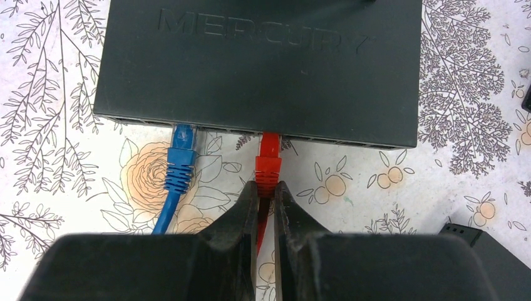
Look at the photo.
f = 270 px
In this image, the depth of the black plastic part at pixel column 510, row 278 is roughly 5.2 inches.
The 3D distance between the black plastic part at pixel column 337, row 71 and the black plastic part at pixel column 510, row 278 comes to 5.2 inches.
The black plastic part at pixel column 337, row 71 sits 5.2 inches from the camera.
